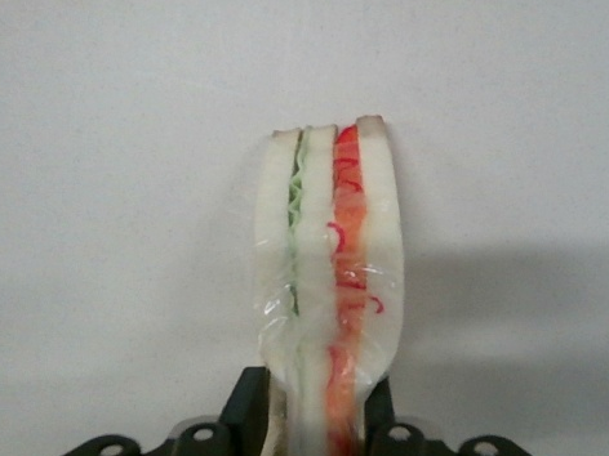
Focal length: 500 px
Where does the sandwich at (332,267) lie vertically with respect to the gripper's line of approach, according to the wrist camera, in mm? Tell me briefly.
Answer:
Go 43mm up.
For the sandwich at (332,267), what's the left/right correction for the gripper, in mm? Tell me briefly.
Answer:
Should be 5mm to the right.
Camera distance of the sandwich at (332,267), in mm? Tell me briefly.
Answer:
153mm or so.
